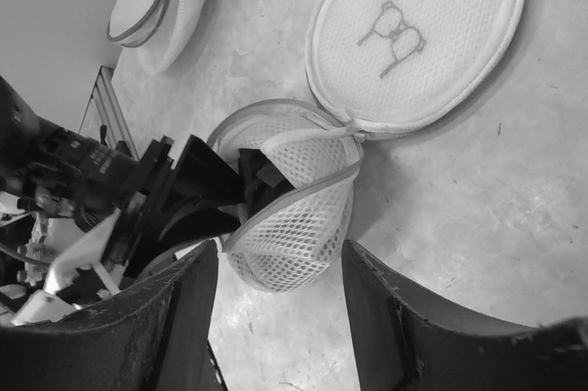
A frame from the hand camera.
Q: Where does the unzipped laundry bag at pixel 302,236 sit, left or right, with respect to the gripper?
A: Hmm, right.
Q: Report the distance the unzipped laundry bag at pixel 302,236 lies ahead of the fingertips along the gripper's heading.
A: 5 cm in the pointing direction.
